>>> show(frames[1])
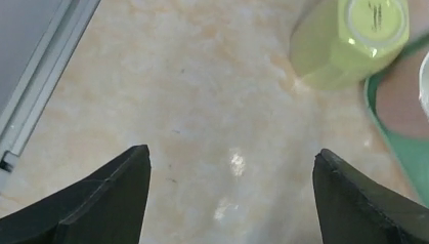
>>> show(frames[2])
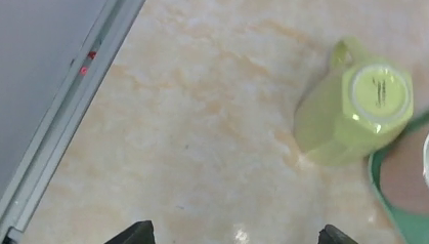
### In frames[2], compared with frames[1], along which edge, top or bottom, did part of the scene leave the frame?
bottom

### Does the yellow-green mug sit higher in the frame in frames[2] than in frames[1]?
no

